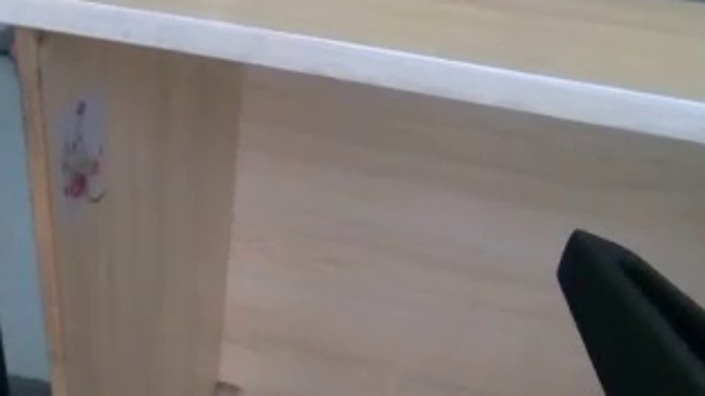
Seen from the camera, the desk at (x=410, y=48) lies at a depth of 0.38 meters.
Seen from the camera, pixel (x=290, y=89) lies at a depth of 0.85 meters.
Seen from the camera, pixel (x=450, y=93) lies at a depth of 0.38 meters.
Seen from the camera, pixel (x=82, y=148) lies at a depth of 0.50 meters.
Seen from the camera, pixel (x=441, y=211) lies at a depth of 0.90 meters.
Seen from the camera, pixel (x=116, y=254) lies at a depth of 0.61 meters.
